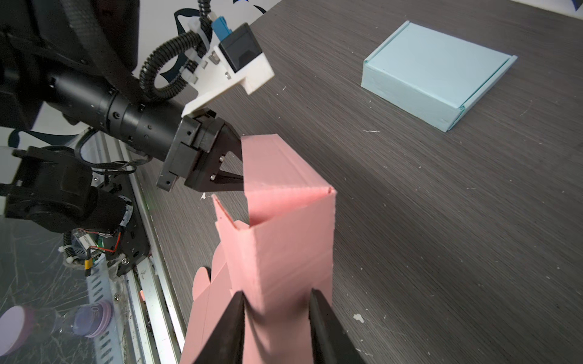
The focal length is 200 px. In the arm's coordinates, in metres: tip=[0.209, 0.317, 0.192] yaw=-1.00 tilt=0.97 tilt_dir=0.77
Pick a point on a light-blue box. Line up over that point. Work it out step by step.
Light-blue box: at (432, 72)
Spot straight below the gripper: (276, 300)
Offset right in the picture ≈ 0.187 m
Offset up in the picture ≈ 0.258 m
Picture right, in the arm's axes = (cos(yaw), sin(yaw)) = (cos(-1.00), sin(-1.00)) = (0.540, -0.841)
Picture up, in the arm's axes = (-sin(yaw), cos(yaw)) = (0.841, 0.540)
Move = offset right × picture right + offset up × picture up = 0.187 × (0.540, -0.841) + 0.258 × (0.841, 0.540) = (0.318, -0.018) m
New position = tip + move = (0.209, 0.317) + (0.318, -0.018) = (0.527, 0.299) m
Distance to move = √(0.318² + (-0.018)²) = 0.319 m
Lined up before the move (within 0.02 m)? 0.319 ≥ 0.02, so no
